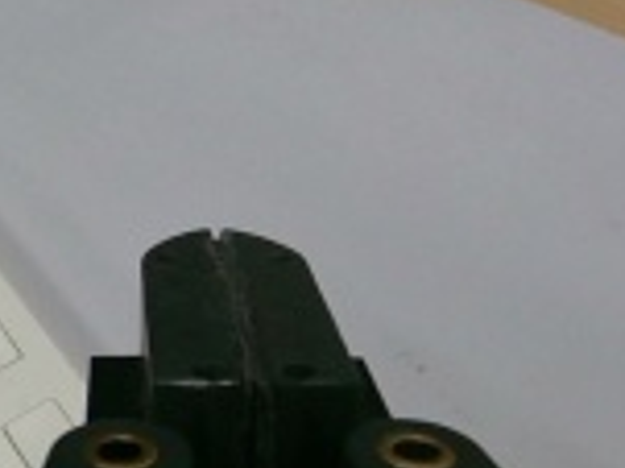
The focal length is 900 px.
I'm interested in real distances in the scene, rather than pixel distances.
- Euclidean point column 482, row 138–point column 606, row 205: 0.044 metres
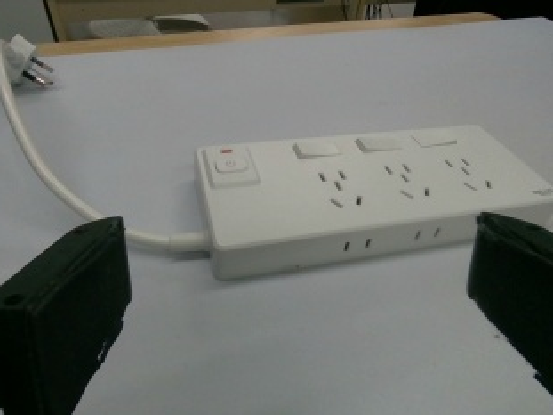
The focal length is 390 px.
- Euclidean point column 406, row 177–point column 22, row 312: 0.221 metres
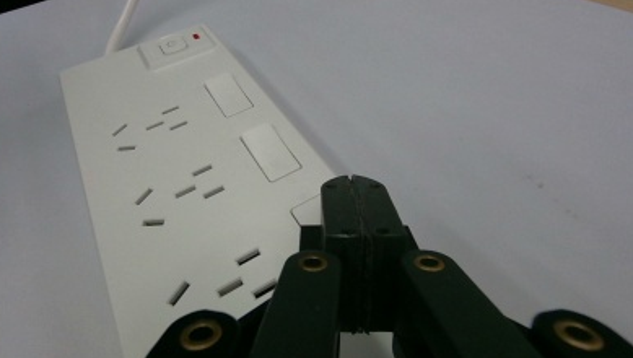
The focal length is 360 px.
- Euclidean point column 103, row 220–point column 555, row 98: 0.220 metres
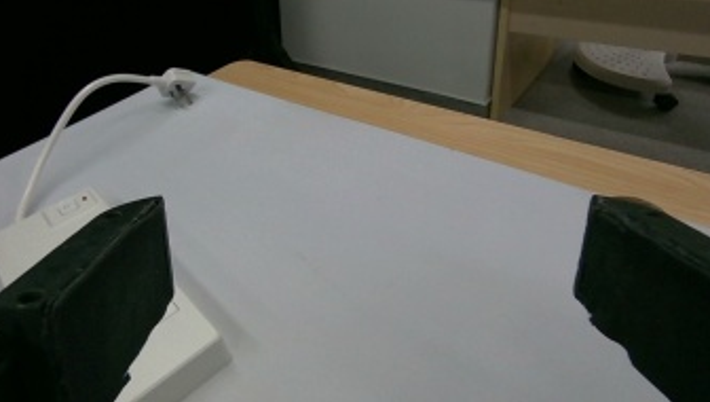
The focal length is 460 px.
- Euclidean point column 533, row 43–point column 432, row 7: 0.430 metres
